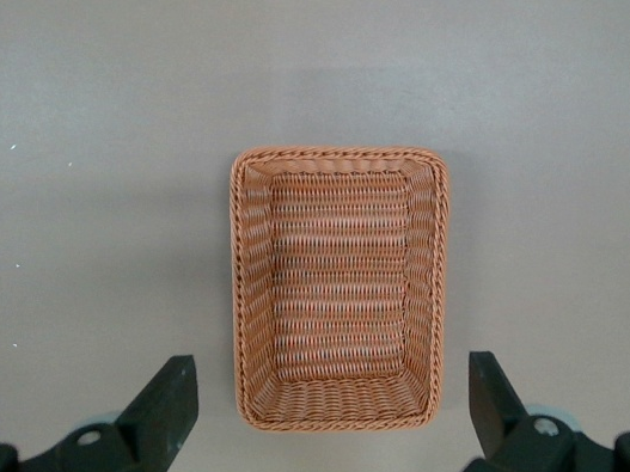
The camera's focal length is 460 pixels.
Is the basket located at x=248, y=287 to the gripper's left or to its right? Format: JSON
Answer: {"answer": "left"}
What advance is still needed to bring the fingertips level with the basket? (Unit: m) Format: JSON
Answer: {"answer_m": 0.365}
